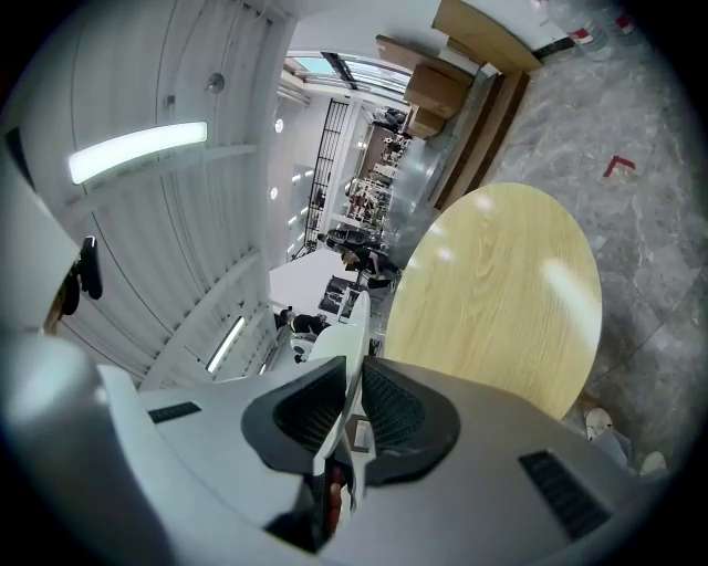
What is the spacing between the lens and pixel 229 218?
199.6 cm

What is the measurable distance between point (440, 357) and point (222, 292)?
2966 mm

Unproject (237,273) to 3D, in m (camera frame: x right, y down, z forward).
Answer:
(-1.960, -0.092, 2.486)

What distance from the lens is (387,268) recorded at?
2607mm

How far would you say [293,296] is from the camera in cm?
410.7

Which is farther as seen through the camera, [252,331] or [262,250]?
[252,331]

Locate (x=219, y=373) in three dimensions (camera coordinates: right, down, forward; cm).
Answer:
(-284.3, 198.9, 270.7)

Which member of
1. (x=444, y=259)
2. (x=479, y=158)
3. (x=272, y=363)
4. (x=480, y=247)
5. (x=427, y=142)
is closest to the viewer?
(x=480, y=247)

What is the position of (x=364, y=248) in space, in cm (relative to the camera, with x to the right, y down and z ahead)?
(16.7, -50.9, 272.2)

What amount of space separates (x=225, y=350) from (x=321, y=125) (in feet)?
22.165

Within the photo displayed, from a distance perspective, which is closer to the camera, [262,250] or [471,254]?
[471,254]

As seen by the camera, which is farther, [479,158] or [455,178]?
[455,178]

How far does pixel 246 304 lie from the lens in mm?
3285

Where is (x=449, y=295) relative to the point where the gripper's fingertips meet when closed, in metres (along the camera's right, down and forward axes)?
(0.207, -0.018, 0.218)

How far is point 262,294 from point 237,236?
1789 mm

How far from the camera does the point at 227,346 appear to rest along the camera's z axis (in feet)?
7.787

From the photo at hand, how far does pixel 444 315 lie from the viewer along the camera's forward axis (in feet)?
1.053

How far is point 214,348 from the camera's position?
244.9cm

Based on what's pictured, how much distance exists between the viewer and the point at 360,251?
2715mm

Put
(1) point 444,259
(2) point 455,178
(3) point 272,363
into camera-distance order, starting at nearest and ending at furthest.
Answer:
(1) point 444,259 → (2) point 455,178 → (3) point 272,363

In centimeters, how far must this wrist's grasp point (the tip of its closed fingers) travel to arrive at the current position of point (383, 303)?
310.3

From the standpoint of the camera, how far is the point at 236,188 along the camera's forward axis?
6.130ft

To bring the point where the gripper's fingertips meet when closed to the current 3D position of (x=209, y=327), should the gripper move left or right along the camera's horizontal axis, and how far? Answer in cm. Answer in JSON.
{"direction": "left", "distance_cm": 241.5}

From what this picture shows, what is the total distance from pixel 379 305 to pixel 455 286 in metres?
3.026

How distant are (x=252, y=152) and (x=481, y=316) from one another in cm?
269.5

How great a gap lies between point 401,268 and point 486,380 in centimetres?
258.3

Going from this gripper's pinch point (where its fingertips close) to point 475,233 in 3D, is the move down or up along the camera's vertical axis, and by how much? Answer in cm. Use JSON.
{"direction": "up", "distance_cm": 14.5}
